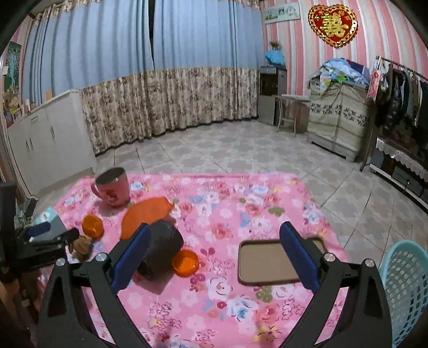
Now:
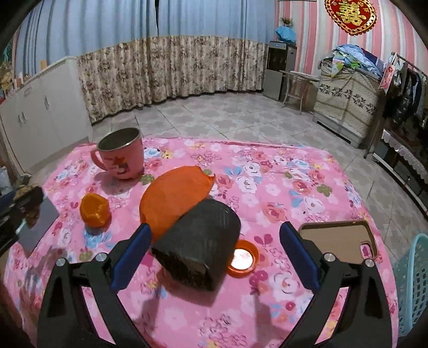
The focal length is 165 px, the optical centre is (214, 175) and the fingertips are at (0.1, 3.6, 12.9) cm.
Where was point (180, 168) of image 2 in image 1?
[149, 199]
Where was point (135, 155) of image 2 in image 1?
[122, 188]
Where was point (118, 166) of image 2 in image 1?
[110, 196]
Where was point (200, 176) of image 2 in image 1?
[164, 205]
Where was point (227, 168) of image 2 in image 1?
[191, 197]
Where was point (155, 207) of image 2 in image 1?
[129, 226]
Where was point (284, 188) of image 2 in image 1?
[236, 211]
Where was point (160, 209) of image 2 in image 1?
[131, 226]
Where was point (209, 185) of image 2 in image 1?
[169, 211]
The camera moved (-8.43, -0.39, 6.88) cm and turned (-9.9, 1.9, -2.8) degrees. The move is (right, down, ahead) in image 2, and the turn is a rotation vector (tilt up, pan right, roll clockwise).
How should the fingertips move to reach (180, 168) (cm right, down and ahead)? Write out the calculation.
Same point in image 1: (149, 199)
Lens distortion: too large to triangulate
Estimated depth ≈ 22.0 cm
Right of the camera ≈ -4.7 cm
Down from the camera ≈ -1.0 cm
From the fingertips = (right, down, depth) − fingertips = (-4.7, -1.0, 22.0) − (0.1, 3.6, 12.9) = (-4.8, -4.6, 9.1) cm
Between the fingers? no
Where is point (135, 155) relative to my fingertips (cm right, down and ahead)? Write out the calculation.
Same point in image 1: (122, 188)
Lens distortion: too large to triangulate
Estimated depth ≈ 23.4 cm
Right of the camera ≈ -12.3 cm
Down from the camera ≈ -3.2 cm
From the fingertips = (right, down, depth) − fingertips = (-12.3, -3.2, 23.4) − (0.1, 3.6, 12.9) = (-12.4, -6.8, 10.5) cm
Between the fingers? no
